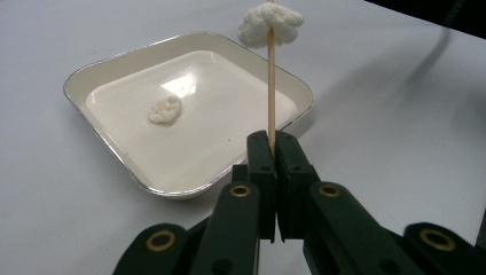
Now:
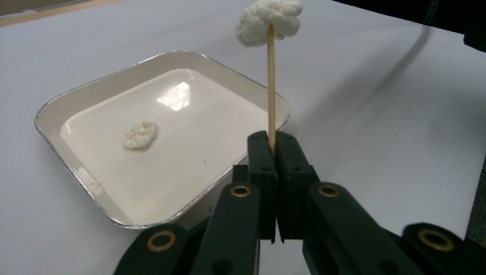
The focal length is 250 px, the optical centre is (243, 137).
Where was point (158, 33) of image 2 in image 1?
[180, 14]
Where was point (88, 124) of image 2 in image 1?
[113, 96]
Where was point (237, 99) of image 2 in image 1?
[259, 83]
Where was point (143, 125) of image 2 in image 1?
[169, 101]
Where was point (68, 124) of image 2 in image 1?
[93, 94]
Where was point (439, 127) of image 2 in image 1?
[456, 126]
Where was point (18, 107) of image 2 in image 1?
[44, 75]
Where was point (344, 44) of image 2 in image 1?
[364, 39]
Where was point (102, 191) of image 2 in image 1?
[129, 161]
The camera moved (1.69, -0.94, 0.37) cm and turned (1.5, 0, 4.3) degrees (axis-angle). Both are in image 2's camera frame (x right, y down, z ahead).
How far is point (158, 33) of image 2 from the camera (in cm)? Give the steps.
In image 1: (180, 14)
Lens distortion: small
Without the rotation = (180, 14) rotated by (-1.5, 0, -4.3) degrees = (172, 27)
Disparity in x = 172 − 158 = 14 px
Pixels from centre = 172 − 243 = -71 px
Depth = (focal length × move right − pixels from centre × move ahead) ÷ disparity = (250 × 1.69 − (-71) × 0.37) ÷ 14 = (422.5 − (-26.27)) ÷ 14 = 448.77 ÷ 14 = 32.1 cm
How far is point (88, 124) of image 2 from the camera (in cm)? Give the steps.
In image 1: (113, 96)
Lens distortion: small
Without the rotation = (113, 96) rotated by (-1.5, 0, -4.3) degrees = (111, 112)
Disparity in x = 111 − 88 = 23 px
Pixels from centre = 111 − 243 = -132 px
Depth = (focal length × move right − pixels from centre × move ahead) ÷ disparity = (250 × 1.69 − (-132) × 0.37) ÷ 23 = (422.5 − (-48.84)) ÷ 23 = 471.34 ÷ 23 = 20.5 cm
